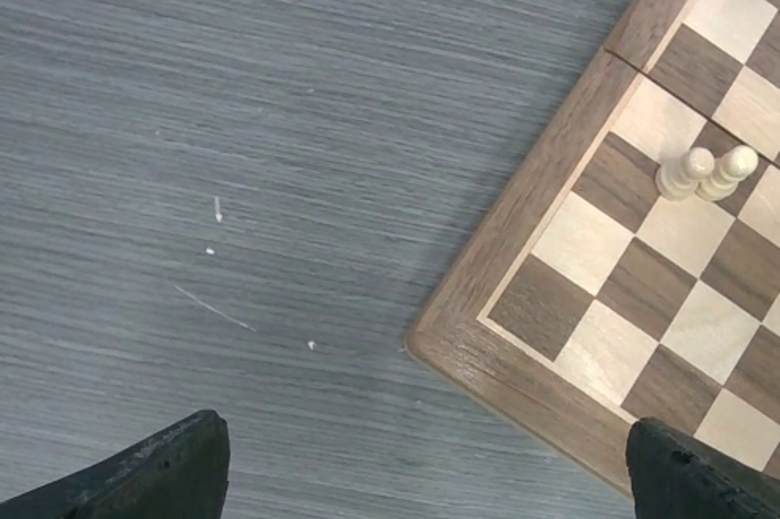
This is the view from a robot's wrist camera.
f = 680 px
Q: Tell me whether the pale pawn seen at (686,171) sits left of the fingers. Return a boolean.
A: false
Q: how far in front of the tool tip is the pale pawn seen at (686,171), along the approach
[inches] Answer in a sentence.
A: Looking down the gripper's axis, the fingertips are behind the pale pawn seen at (686,171) by 5.0 inches.
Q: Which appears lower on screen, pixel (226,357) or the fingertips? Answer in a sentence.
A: The fingertips are lower in the frame.
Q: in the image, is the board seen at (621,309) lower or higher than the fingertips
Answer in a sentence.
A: The board seen at (621,309) is higher in the image.
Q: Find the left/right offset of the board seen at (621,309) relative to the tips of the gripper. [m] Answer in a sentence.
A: Centering the tool tip on the board seen at (621,309) calls for a sideways translation of 0.074 meters right.
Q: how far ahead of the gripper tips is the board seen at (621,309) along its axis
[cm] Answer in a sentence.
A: The forward offset of the board seen at (621,309) from the gripper's fingertips along the approach axis is 9.9 centimeters.
